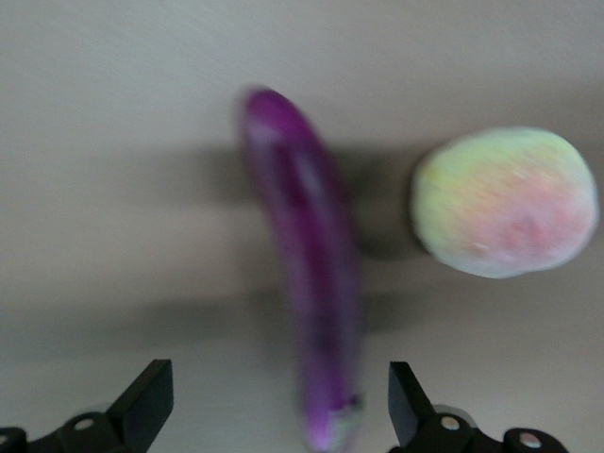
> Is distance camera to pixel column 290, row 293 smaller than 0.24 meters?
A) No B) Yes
B
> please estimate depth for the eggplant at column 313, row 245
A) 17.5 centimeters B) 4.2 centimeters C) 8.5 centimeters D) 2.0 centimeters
A
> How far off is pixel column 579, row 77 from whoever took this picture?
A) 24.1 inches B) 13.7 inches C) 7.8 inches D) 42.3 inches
C
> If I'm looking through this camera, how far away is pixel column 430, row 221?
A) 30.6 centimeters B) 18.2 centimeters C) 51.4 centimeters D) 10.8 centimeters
B
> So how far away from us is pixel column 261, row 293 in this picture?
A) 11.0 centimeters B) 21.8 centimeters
B
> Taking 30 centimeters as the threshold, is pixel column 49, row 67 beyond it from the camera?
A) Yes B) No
B
